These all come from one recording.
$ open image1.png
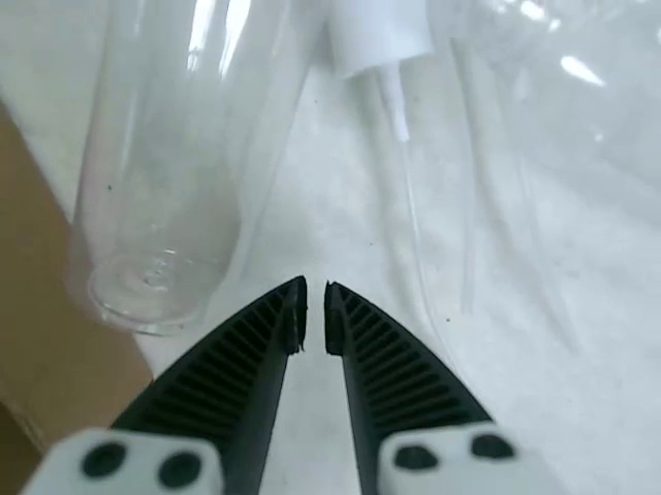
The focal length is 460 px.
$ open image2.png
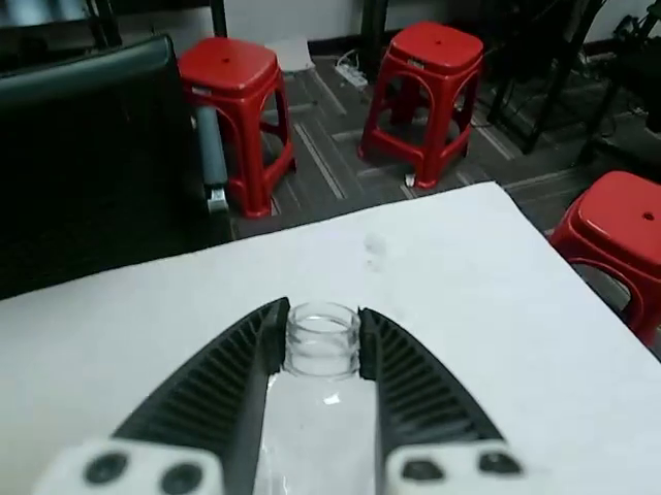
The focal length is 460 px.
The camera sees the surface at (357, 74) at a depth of 205.5 cm.
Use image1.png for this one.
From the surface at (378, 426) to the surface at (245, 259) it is 8.0 cm.
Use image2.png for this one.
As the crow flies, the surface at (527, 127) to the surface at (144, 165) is 169.9 cm.
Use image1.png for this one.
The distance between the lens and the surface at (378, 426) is 8.3 cm.
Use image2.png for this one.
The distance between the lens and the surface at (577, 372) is 42.3 cm.
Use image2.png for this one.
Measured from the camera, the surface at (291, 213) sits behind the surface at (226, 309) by 104.7 cm.
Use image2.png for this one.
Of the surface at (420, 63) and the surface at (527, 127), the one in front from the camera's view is the surface at (420, 63).
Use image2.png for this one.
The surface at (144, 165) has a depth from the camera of 59.4 cm.
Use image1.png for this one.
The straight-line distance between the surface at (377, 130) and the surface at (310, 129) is 1.9 cm.
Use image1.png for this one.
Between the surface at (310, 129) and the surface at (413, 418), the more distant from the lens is the surface at (310, 129).
